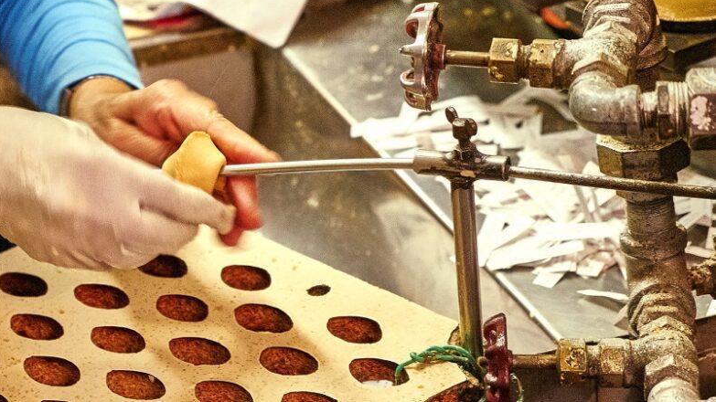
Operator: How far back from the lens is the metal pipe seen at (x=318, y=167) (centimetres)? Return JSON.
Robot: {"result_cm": 93.1}
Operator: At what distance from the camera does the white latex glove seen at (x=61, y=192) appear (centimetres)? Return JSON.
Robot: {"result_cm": 92.9}
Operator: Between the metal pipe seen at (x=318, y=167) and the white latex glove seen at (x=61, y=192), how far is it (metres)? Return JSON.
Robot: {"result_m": 0.149}
